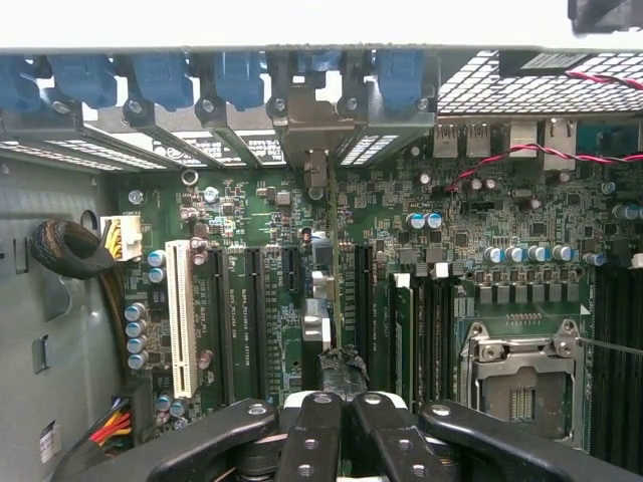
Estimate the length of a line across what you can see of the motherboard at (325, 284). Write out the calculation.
Real span ~ 27.2 cm
Edges: (128, 278), (593, 294)
Apparent span = sqrt((593 - 128)**2 + (294 - 278)**2) = 465 px
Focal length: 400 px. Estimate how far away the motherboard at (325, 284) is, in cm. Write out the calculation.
Distance = focal length * real span / apparent span = 400 * 27.2 / 465 = 23.4 cm
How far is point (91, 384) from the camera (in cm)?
20.0
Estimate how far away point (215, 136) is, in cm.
12.9
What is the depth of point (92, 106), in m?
0.107
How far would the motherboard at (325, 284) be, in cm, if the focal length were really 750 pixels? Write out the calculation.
Distance = focal length * real span / apparent span = 750 * 27.2 / 465 = 43.9 cm
